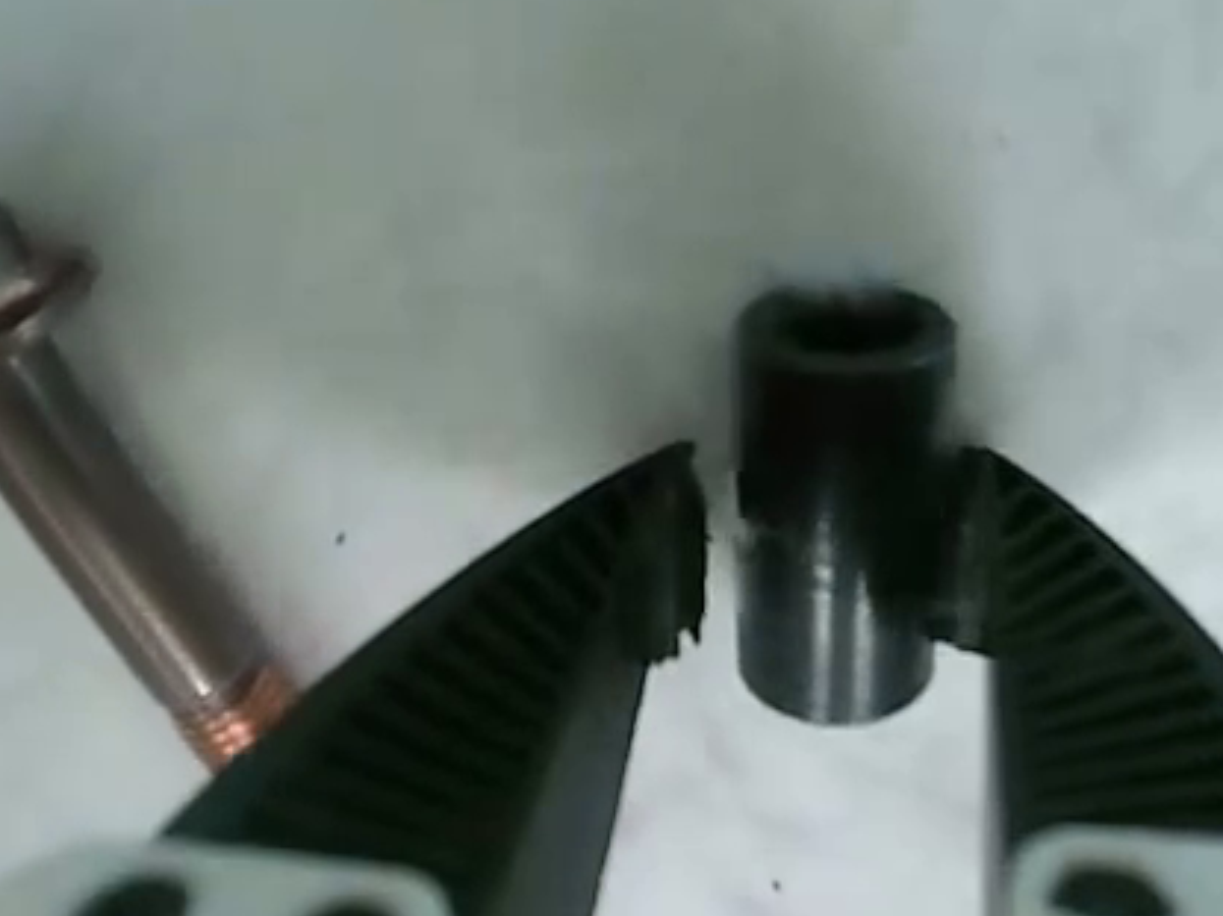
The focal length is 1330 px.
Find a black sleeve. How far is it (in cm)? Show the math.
Pixel: (847, 564)
Edges: (842, 288), (852, 724)
Apparent size = sqrt((852 - 842)**2 + (724 - 288)**2) = 436 px
Real size ~ 3.7 cm
Distance from the camera = focal length * real size / apparent size = 1330 * 3.7 / 436 = 11.3 cm
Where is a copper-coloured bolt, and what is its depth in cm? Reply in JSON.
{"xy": [69, 463], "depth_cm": 10.8}
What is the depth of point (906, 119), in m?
0.109
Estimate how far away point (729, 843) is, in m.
0.134
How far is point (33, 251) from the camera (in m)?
0.107
